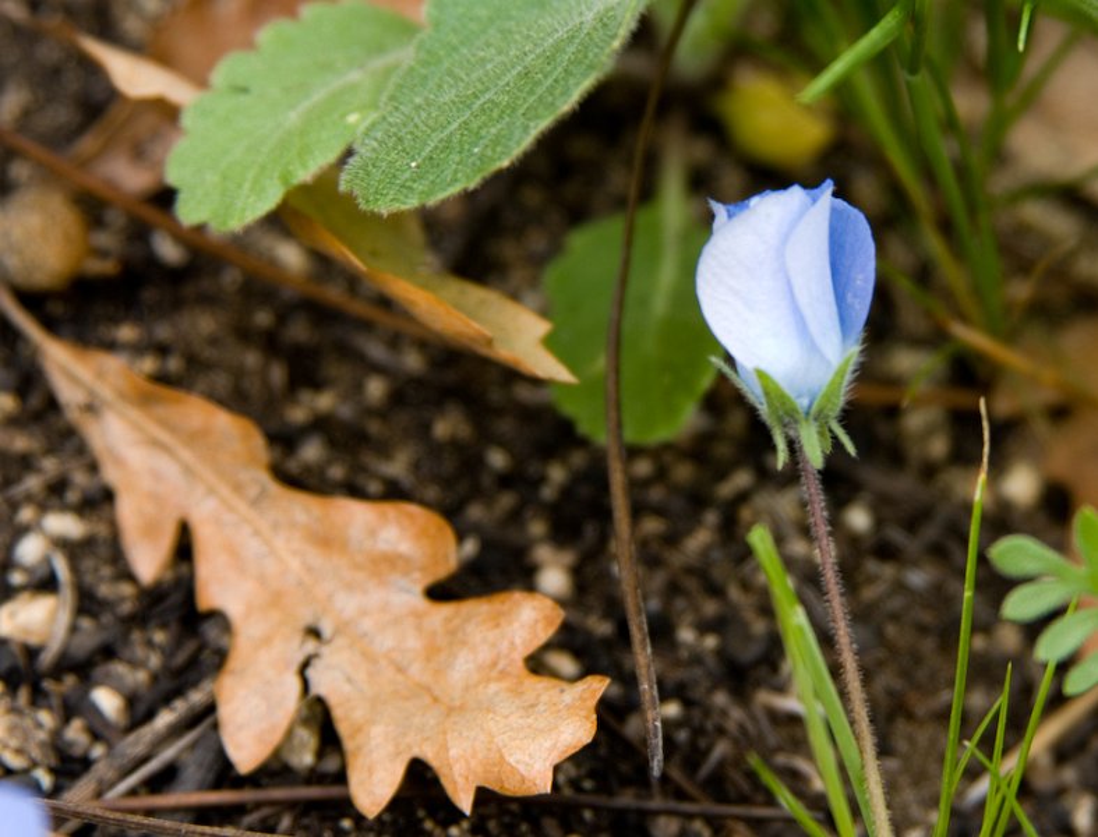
The longest measurement of the dried brown oak leaf @ (324,599) is around 2.8 inches.
Measured across, the dried brown oak leaf @ (324,599) comes to 1.2 inches.
Depth-wise, of the blurred yellow object and the dried brown oak leaf @ (324,599), the nearer is the dried brown oak leaf.
Measured from the camera, the closer of the green leaf near flower @ (646,322) and the brown stem on soil @ (486,797) is the brown stem on soil.
To grasp the green leaf near flower @ (646,322), the gripper must open about 0.7 inches.
To fit around the blue flower bud, the fingers should spread 0.6 inches.
Measured from the camera, the blue flower bud is 8.0 inches away.
